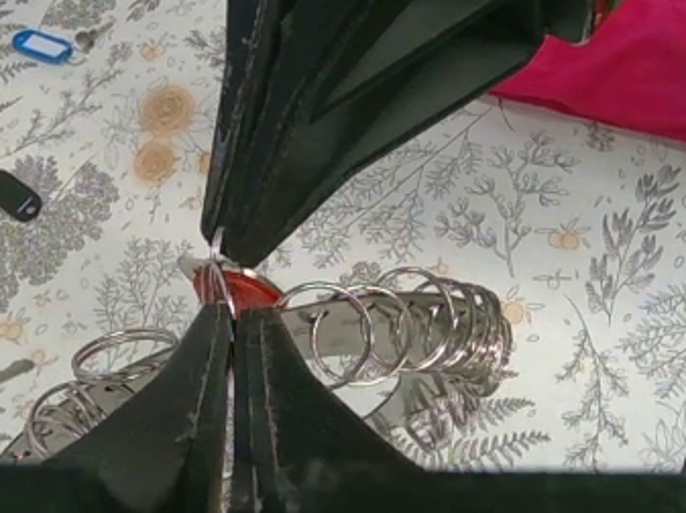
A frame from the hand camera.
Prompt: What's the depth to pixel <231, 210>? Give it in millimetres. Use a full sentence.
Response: Seen from the camera, pixel <231, 210> lies at a depth of 158 mm.

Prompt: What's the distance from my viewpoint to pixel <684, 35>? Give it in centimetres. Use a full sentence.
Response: From where the picture was taken, pixel <684, 35> is about 52.4 cm away.

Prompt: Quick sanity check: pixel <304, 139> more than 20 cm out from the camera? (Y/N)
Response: N

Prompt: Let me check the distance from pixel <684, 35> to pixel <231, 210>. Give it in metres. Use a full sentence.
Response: distance from pixel <684, 35> to pixel <231, 210> is roughly 0.457 m

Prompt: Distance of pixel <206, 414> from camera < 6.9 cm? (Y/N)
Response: N

